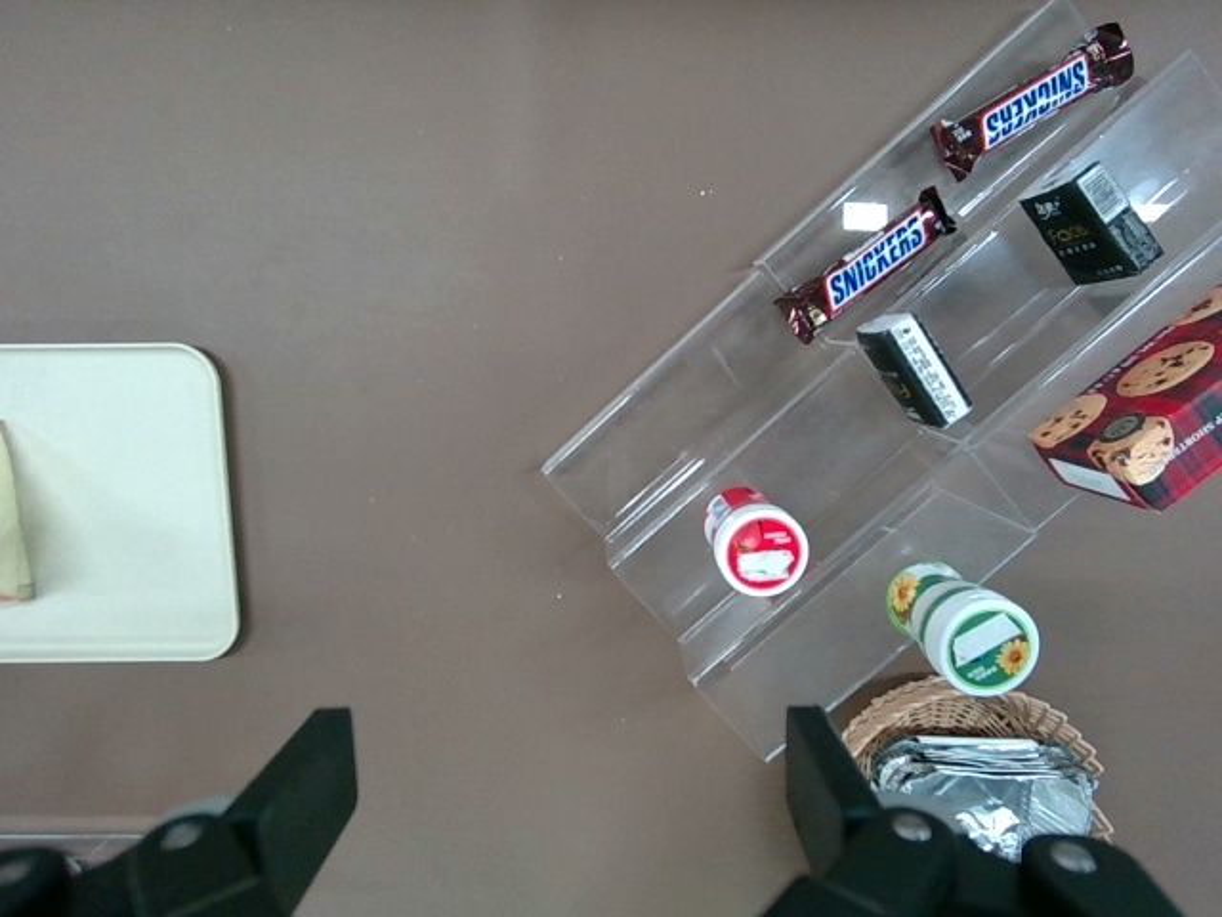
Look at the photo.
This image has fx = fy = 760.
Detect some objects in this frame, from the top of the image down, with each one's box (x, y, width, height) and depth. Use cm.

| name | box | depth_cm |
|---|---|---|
| clear acrylic display rack | [544, 0, 678, 758] | 60.3 |
| chocolate candy bar | [775, 187, 182, 157] | 51.9 |
| chocolate candy bar | [857, 313, 115, 115] | 43.1 |
| white red jar | [705, 487, 105, 111] | 41.0 |
| white green jar | [886, 562, 155, 135] | 38.2 |
| wicker basket | [844, 676, 269, 165] | 62.1 |

